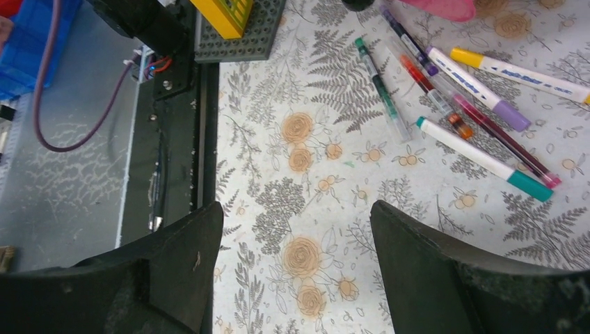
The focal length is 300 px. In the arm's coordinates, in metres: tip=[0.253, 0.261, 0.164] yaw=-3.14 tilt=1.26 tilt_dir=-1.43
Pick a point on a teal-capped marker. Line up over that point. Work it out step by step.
Teal-capped marker: pixel (502, 170)
Going straight down, the gripper lands at: (363, 243)
Offset right in the image ≈ 0.124 m
Offset up in the image ≈ 0.053 m
Image right, in the arm's axes = (cos(yaw), sin(yaw)) = (cos(-3.14), sin(-3.14)) = (-1.000, -0.002)
Image up, in the arm's axes = (-sin(yaw), cos(yaw)) = (0.002, -1.000)
Move = offset right × image right + offset up × image up = 0.124 × (-1.000, -0.002) + 0.053 × (0.002, -1.000) = (-0.124, -0.053) m
New position = tip + move = (0.253, 0.261) + (-0.124, -0.053) = (0.129, 0.208) m
Length of the move = √((-0.124)² + (-0.053)²) = 0.135 m
Lined up before the move (within 0.02 m)? 0.135 ≥ 0.02, so no
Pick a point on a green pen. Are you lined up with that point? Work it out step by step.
Green pen: pixel (402, 136)
Going straight down, the gripper lands at: (363, 243)
Offset right in the image ≈ 0.048 m
Offset up in the image ≈ 0.101 m
Image right, in the arm's axes = (cos(yaw), sin(yaw)) = (cos(-3.14), sin(-3.14)) = (-1.000, -0.002)
Image up, in the arm's axes = (-sin(yaw), cos(yaw)) = (0.002, -1.000)
Move = offset right × image right + offset up × image up = 0.048 × (-1.000, -0.002) + 0.101 × (0.002, -1.000) = (-0.048, -0.101) m
New position = tip + move = (0.253, 0.261) + (-0.048, -0.101) = (0.205, 0.160) m
Length of the move = √((-0.048)² + (-0.101)²) = 0.112 m
Lined up (within 0.02 m)? 0.112 ≥ 0.02, so no
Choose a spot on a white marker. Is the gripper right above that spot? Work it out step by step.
White marker: pixel (498, 106)
Going straight down, the gripper lands at: (363, 243)
Offset right in the image ≈ 0.133 m
Offset up in the image ≈ 0.112 m
Image right, in the arm's axes = (cos(yaw), sin(yaw)) = (cos(-3.14), sin(-3.14)) = (-1.000, -0.002)
Image up, in the arm's axes = (-sin(yaw), cos(yaw)) = (0.002, -1.000)
Move = offset right × image right + offset up × image up = 0.133 × (-1.000, -0.002) + 0.112 × (0.002, -1.000) = (-0.133, -0.112) m
New position = tip + move = (0.253, 0.261) + (-0.133, -0.112) = (0.120, 0.149) m
Length of the move = √((-0.133)² + (-0.112)²) = 0.174 m
Lined up (within 0.02 m)? 0.174 ≥ 0.02, so no
